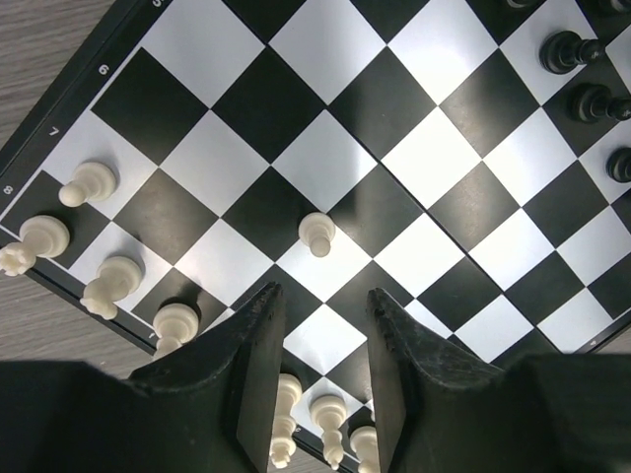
At what distance from the camera does point (373, 431) appear (inches)?
Answer:
9.3 in
Okay, point (526, 272) versus point (138, 26): which one's closer to the camera?
Answer:
point (138, 26)
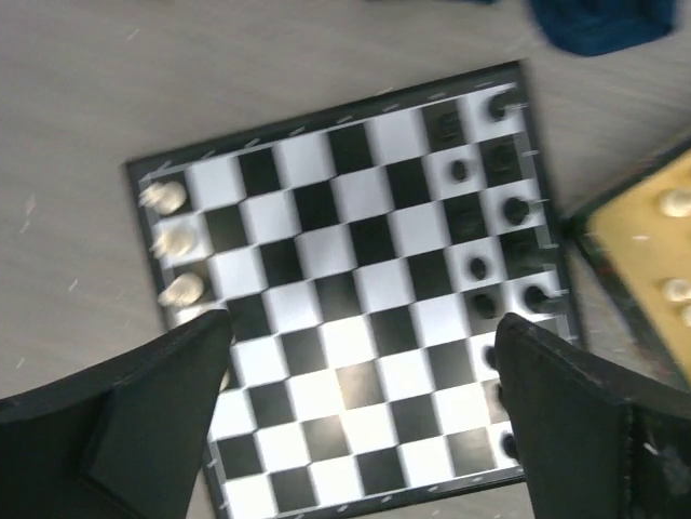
At what distance from the camera does point (326, 416) appear (inches)?
Answer:
12.7 in
Okay, point (626, 395) versus point (323, 276): which one's closer to the camera?
Answer:
point (626, 395)
